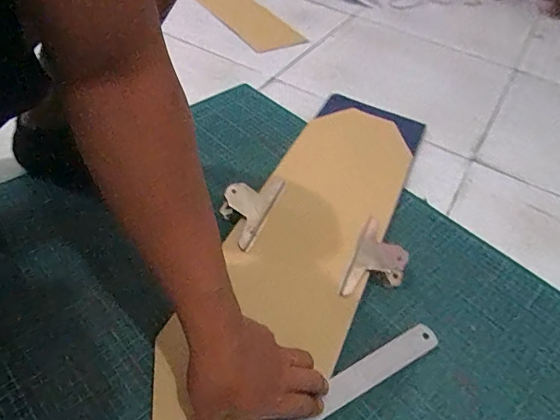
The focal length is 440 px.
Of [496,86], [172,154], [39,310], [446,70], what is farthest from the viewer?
[446,70]

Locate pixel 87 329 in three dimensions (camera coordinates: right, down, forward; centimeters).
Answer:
(-20.4, 12.6, 45.6)

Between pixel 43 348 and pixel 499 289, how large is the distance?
0.541 meters

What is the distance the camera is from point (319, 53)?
101.1 centimetres

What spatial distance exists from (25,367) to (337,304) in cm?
33.8

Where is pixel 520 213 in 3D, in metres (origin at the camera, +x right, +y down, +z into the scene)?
(0.361, 0.006, 0.690)

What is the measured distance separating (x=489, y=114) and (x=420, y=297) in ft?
1.624

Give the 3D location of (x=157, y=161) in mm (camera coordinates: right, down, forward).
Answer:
(-96, -38, 339)

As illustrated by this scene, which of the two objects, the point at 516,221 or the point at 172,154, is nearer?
the point at 172,154

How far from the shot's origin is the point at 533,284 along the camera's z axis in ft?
1.943

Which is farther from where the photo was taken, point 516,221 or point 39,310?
point 516,221

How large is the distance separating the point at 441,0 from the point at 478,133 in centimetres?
51.1

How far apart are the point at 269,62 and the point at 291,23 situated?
0.768 feet

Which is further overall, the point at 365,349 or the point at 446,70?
the point at 446,70

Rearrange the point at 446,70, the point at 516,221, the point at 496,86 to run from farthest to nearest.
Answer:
the point at 446,70 → the point at 496,86 → the point at 516,221

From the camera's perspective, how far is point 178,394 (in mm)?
428

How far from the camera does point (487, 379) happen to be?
508 millimetres

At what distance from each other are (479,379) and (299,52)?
744 mm

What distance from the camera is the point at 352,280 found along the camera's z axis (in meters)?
0.549

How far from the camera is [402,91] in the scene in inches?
39.75

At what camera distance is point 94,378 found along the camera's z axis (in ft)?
1.428

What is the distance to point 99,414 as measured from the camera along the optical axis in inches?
16.47

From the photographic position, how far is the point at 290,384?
0.400 meters
